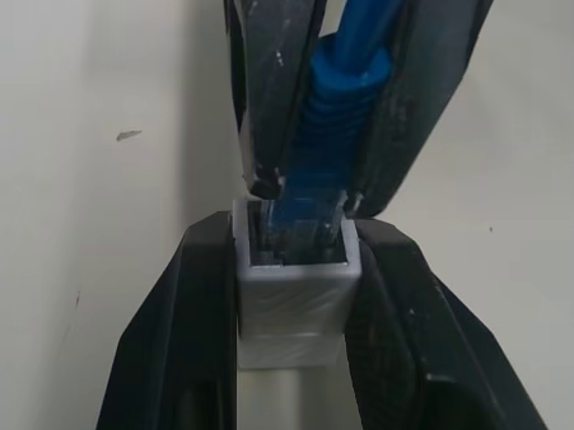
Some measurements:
depth of point (65, 221) relative to point (399, 127), how much more
1. 0.091 meters
2. 0.291 meters
3. 0.051 meters
4. 0.163 meters
3.
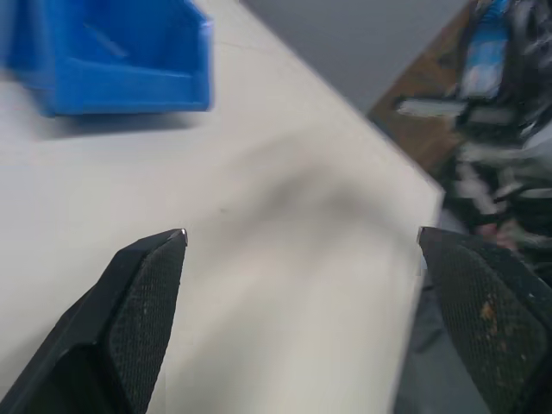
depth of point (305, 243) relative to point (153, 288), how much more
1. 0.775 meters
2. 0.301 meters
3. 0.483 meters
4. 0.188 meters
4.
